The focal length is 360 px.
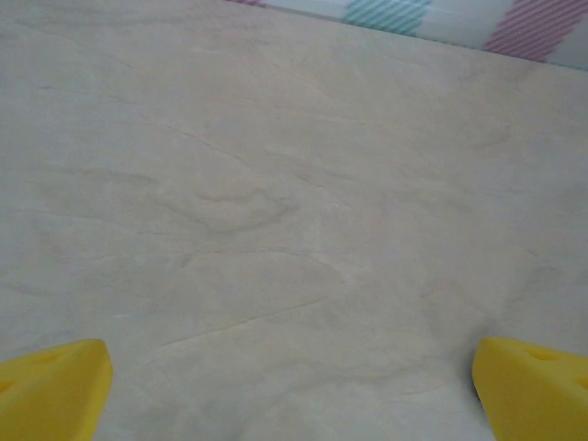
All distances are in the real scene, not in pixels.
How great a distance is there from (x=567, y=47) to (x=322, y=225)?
411mm

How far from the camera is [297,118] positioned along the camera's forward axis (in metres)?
0.301

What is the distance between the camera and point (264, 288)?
0.224 m

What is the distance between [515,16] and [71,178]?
0.469 m

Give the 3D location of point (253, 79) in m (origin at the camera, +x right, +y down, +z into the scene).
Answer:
(-0.031, -0.124, 0.314)

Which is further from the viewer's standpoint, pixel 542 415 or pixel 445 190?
pixel 445 190

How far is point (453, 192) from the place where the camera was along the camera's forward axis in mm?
294

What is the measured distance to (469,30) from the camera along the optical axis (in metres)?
0.408

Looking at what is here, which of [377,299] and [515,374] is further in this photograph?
[377,299]

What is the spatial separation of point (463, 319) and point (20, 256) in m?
0.277

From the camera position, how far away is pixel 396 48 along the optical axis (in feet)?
1.241

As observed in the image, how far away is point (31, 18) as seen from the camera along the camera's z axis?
0.985 feet

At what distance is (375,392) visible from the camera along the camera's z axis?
206 millimetres

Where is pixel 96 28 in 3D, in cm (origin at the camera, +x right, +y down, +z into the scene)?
(-16.7, -16.8, 31.0)

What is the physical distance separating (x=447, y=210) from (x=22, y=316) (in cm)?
28.9

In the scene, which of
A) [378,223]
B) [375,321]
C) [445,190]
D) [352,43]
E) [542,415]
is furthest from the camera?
[352,43]

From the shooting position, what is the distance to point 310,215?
0.841ft

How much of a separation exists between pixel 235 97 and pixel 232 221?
11.8 centimetres

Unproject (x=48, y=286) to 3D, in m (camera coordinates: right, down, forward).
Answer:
(-0.135, 0.036, 0.201)

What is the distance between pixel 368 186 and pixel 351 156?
30mm

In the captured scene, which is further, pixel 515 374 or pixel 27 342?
pixel 27 342

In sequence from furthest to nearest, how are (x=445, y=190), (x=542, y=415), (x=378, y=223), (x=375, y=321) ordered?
1. (x=445, y=190)
2. (x=378, y=223)
3. (x=375, y=321)
4. (x=542, y=415)

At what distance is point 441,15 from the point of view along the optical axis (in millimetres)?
392
